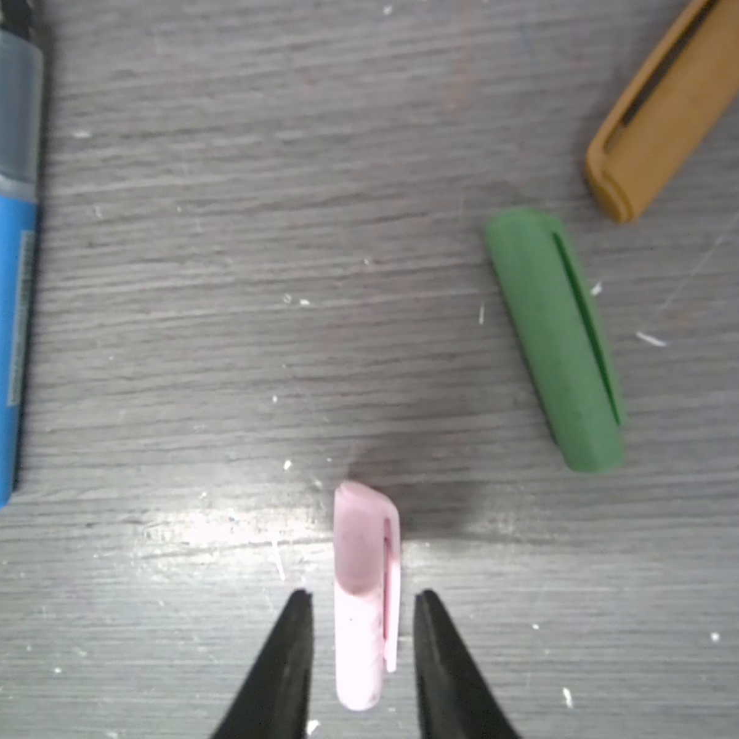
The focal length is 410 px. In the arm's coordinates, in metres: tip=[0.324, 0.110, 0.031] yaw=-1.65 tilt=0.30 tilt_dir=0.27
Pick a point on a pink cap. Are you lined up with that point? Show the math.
Pink cap: at (361, 604)
Going straight down, the gripper lands at: (373, 608)
Error right in the picture ≈ -0.002 m
Error up in the picture ≈ 0.001 m
Picture right, in the arm's axes = (cos(yaw), sin(yaw)) = (cos(-1.65), sin(-1.65)) = (-0.079, -0.997)
Picture up, in the arm's axes = (-sin(yaw), cos(yaw)) = (0.997, -0.079)
Move = error right × picture right + error up × picture up = -0.002 × (-0.079, -0.997) + 0.001 × (0.997, -0.079) = (0.001, 0.002) m
Target = tip + move = (0.324, 0.110) + (0.001, 0.002) = (0.325, 0.112) m
Distance to move = √(0.001² + 0.002²) = 0.002 m
Lined up (within 0.02 m)? 0.002 < 0.02, so yes
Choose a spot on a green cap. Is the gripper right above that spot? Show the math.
Green cap: at (542, 281)
Going straight down, the gripper lands at: (373, 608)
Error right in the picture ≈ 0.035 m
Error up in the picture ≈ 0.070 m
Picture right, in the arm's axes = (cos(yaw), sin(yaw)) = (cos(-1.65), sin(-1.65)) = (-0.079, -0.997)
Picture up, in the arm's axes = (-sin(yaw), cos(yaw)) = (0.997, -0.079)
Move = error right × picture right + error up × picture up = 0.035 × (-0.079, -0.997) + 0.070 × (0.997, -0.079) = (0.067, -0.040) m
Target = tip + move = (0.324, 0.110) + (0.067, -0.040) = (0.391, 0.070) m
Distance to move = √(0.067² + (-0.040)²) = 0.078 m
Lined up (within 0.02 m)? 0.078 ≥ 0.02, so no
